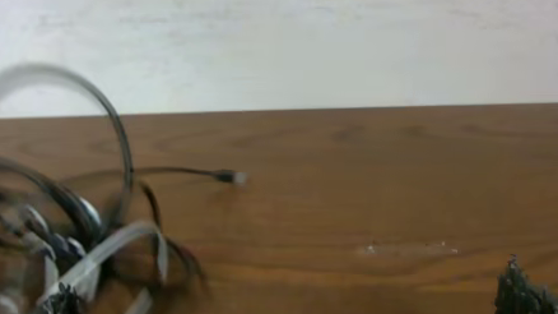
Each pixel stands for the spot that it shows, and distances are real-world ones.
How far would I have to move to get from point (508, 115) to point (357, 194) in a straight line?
A straight line from point (508, 115) to point (357, 194) would be 0.278 m long.

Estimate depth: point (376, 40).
The depth of point (376, 40) is 0.558 m.

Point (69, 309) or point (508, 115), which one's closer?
Between point (508, 115) and point (69, 309), the one closer to the camera is point (69, 309).

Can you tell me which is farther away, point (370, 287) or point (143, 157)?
Comparing how far point (370, 287) and point (143, 157) are from the camera, the farther is point (143, 157).

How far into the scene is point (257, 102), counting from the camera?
The distance between the lens and point (257, 102) is 0.616 m.

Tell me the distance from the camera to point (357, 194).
The estimated depth of point (357, 194) from the camera is 0.420 m.

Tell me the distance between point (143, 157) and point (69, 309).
Measured point to point, point (143, 157) and point (69, 309) are 0.455 m apart.

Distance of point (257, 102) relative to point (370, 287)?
The straight-line distance between point (370, 287) and point (257, 102) is 0.367 m.

